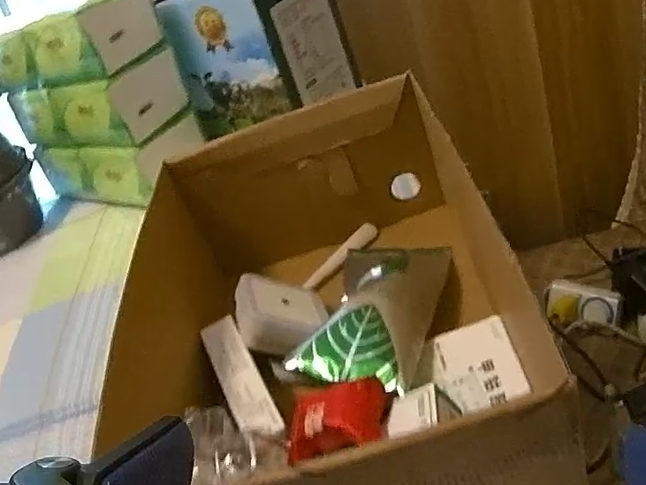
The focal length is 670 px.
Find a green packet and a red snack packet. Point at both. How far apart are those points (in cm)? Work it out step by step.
Green packet: at (378, 329), depth ≈ 39.7 cm
Red snack packet: at (334, 417), depth ≈ 33.5 cm
Difference across the image ≈ 4.5 cm
Depth difference = 39.7 - 33.5 = 6.2 cm
Distance = √(difference across the image² + depth difference²) = √(4.5² + 6.2²) = 7.7 cm
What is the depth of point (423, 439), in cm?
24.3
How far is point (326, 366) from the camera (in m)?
0.386
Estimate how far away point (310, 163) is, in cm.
52.9
